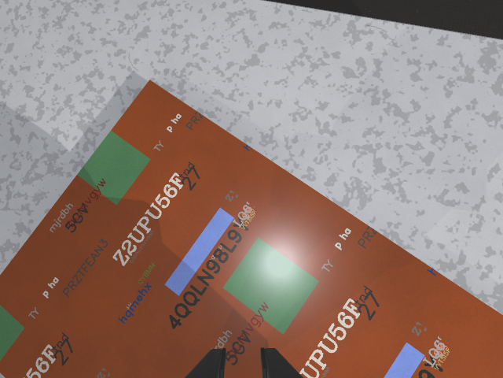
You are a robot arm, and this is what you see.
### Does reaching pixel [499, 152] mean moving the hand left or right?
right

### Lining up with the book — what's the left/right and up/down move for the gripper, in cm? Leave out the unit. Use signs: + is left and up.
(1.0, 3.5)

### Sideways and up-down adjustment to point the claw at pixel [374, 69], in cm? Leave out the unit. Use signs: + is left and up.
(-7.2, 14.0)

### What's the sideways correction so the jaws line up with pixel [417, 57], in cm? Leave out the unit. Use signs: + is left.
-9.5

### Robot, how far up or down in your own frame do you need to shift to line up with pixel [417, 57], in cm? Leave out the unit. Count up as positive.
14.7

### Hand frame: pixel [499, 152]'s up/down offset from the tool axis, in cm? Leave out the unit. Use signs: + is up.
9.3

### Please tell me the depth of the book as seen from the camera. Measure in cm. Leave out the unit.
16.6

